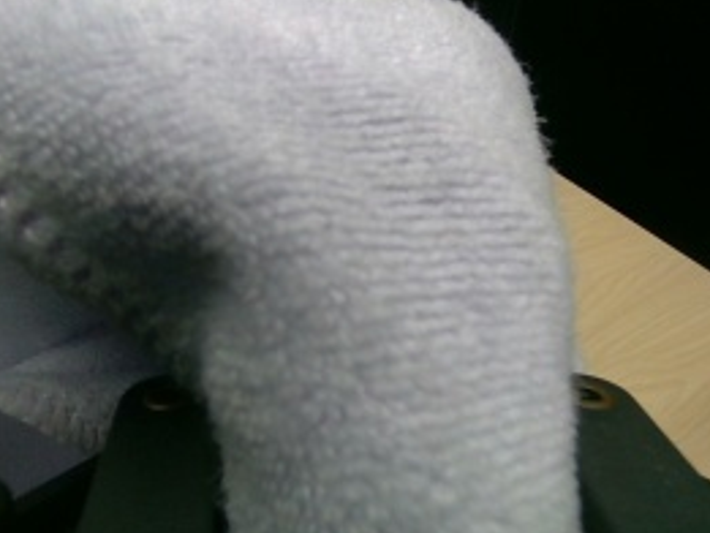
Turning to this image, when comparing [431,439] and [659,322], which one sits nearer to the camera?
[431,439]

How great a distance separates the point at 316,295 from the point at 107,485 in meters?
0.03

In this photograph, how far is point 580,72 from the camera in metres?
1.38

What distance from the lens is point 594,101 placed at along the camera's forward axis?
1.37m

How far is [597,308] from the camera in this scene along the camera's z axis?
2.115 feet

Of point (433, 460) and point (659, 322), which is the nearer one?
point (433, 460)

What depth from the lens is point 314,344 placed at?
0.06m

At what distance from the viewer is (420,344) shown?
6.2cm

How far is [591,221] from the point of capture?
77.4 centimetres

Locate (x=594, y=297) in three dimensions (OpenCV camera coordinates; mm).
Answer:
(251, 33, 657)

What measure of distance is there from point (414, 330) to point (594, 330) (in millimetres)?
603

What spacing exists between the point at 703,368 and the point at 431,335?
635mm

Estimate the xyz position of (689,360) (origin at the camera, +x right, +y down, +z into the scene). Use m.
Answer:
(0.321, 0.091, 0.608)

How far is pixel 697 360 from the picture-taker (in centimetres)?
61.0

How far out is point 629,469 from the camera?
7.1 cm

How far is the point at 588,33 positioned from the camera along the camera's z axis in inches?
52.77

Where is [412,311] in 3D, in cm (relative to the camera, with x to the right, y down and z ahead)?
(0.6, 0.5, 6.3)

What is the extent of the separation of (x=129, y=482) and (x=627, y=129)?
143.7cm

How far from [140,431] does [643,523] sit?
5.7cm
